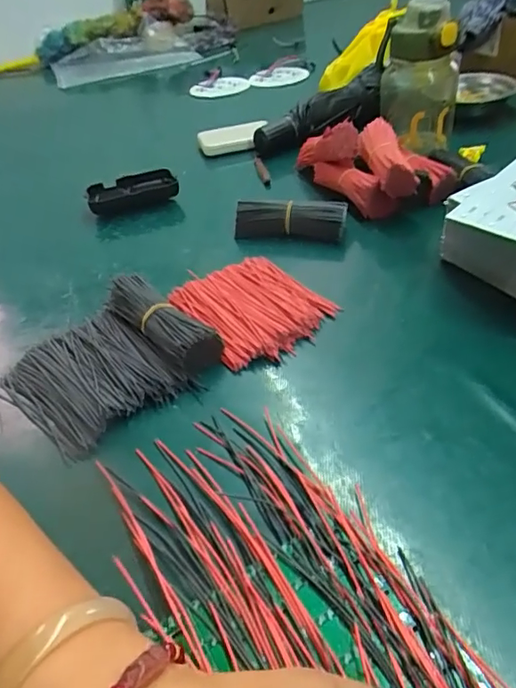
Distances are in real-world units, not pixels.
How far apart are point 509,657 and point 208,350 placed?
25.8cm

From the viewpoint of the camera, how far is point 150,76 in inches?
41.40

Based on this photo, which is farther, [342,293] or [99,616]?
[342,293]

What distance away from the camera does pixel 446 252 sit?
471mm

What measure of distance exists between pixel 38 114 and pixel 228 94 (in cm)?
48.3

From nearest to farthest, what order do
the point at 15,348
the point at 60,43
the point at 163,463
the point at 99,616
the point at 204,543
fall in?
the point at 99,616, the point at 204,543, the point at 163,463, the point at 15,348, the point at 60,43

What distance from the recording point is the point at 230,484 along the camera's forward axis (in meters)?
0.317

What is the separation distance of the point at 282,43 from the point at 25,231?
844mm

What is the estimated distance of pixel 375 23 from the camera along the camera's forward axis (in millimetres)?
751

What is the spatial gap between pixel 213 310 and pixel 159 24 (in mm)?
988

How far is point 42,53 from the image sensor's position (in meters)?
1.235

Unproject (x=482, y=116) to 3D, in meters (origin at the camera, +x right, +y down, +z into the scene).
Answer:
(0.298, -0.301, 0.683)

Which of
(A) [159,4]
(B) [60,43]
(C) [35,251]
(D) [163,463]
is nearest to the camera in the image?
(D) [163,463]

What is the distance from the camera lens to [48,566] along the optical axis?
210mm

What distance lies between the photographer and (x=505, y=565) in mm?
266

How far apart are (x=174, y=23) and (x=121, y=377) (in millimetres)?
1088

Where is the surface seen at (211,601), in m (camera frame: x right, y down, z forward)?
(-0.024, 0.130, 0.261)

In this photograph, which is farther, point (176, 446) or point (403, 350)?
point (403, 350)

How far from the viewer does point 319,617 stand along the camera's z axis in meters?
0.250

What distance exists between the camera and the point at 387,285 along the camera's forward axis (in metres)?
0.479

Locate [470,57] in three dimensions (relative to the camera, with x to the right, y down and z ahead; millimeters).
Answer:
(324, -438, 786)

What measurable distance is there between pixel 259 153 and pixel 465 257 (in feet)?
1.272

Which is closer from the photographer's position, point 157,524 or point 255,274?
point 157,524
